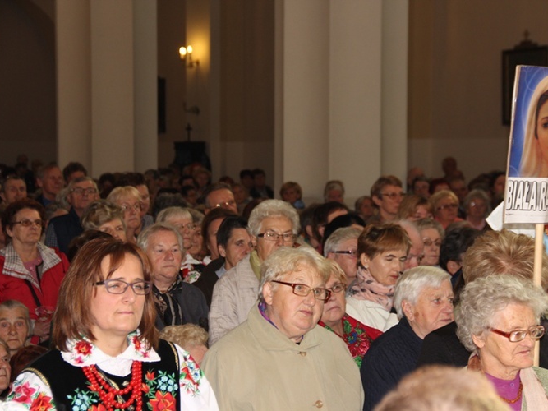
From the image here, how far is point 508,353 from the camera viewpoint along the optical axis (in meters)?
3.56

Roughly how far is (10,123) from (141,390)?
940 inches

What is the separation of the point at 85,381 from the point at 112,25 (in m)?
11.9

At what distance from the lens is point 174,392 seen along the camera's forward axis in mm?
3263

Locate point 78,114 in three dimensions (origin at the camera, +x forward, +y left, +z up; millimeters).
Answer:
(14454, 3017, 1401)

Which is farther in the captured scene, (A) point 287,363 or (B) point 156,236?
(B) point 156,236

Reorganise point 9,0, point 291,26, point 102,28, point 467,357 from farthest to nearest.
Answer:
point 9,0
point 102,28
point 291,26
point 467,357

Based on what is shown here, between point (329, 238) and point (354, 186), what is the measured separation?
188 inches

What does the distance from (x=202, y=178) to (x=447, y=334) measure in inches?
439

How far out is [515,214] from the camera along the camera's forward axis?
181 inches

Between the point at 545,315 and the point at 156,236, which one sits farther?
the point at 156,236

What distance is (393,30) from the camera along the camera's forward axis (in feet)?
38.9

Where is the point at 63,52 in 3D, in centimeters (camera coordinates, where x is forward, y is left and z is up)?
(1421, 319, 232)

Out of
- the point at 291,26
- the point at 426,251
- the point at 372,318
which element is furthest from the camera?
the point at 291,26

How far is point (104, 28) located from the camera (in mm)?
14284

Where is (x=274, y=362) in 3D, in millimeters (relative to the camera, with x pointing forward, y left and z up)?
(3971, -4, -665)

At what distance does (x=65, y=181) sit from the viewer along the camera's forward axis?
11.3m

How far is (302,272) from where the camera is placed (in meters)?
4.09

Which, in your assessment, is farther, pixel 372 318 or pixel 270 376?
pixel 372 318

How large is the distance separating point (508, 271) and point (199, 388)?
176cm

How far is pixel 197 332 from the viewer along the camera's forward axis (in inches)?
176

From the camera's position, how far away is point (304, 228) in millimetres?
8091

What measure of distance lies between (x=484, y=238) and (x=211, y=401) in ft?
5.87
